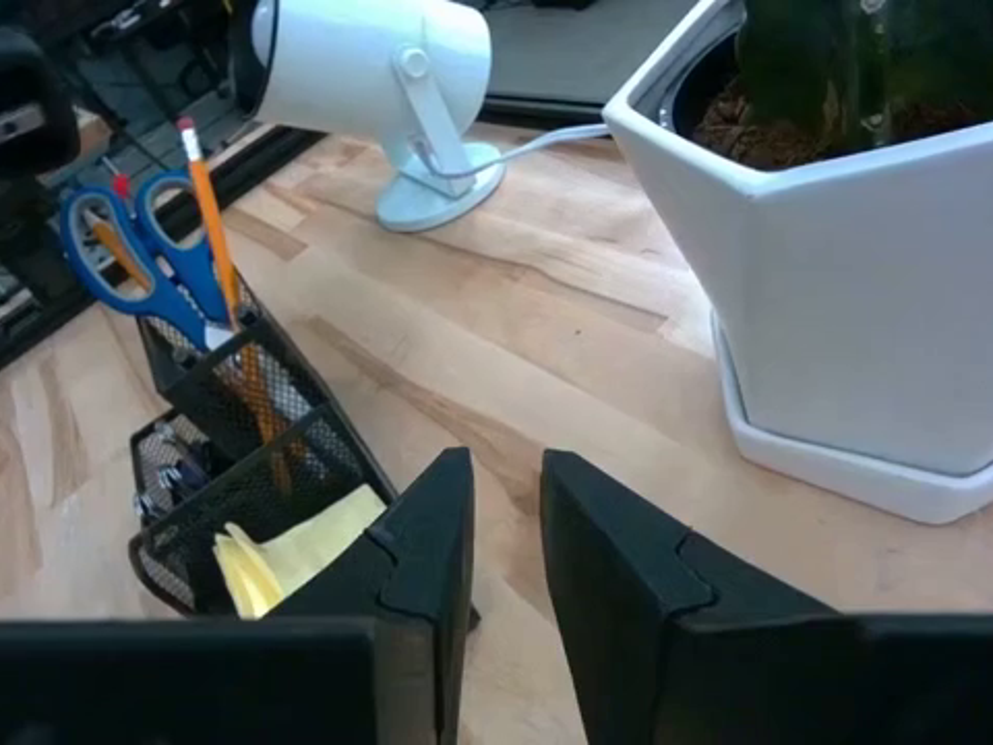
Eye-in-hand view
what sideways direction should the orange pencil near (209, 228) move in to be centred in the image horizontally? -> right
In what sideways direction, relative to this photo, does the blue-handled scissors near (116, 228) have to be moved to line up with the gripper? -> right
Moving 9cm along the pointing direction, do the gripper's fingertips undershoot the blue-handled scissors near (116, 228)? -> yes
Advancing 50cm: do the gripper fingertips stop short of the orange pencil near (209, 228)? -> no
